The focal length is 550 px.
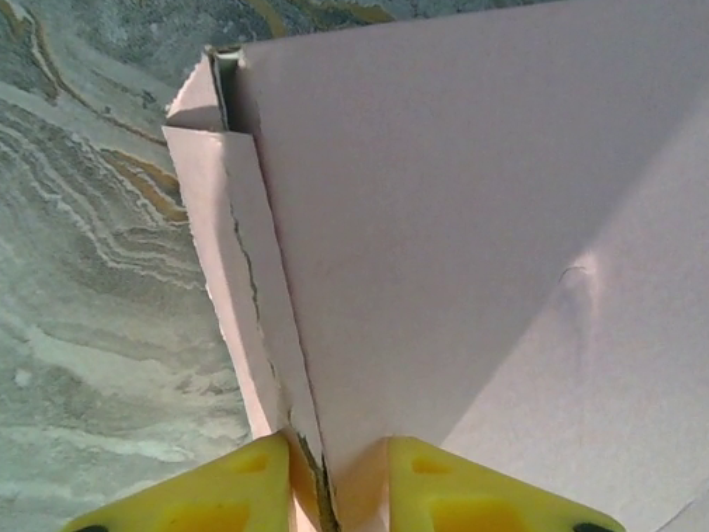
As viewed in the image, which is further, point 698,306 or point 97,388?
point 698,306

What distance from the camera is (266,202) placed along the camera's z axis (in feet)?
0.25

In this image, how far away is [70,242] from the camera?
0.286 feet

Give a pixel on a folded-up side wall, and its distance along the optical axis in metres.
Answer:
[230, 277], 0.088 metres

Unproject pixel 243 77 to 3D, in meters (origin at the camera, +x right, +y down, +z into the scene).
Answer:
(-0.015, -0.025, 0.073)

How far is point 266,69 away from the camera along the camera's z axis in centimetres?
7.4

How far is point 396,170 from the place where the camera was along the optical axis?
0.283ft

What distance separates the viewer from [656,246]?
123mm

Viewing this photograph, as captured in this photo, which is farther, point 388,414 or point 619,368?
point 619,368

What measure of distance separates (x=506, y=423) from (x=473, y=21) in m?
0.07

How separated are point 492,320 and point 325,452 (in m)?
0.04

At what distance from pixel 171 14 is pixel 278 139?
0.108ft

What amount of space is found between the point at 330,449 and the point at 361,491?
11 millimetres

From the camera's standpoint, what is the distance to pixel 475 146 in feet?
0.31

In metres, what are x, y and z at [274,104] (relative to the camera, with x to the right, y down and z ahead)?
(-0.011, -0.022, 0.075)

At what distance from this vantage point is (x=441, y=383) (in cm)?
9.8

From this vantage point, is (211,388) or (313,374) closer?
(313,374)

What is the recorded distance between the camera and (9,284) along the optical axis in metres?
0.08
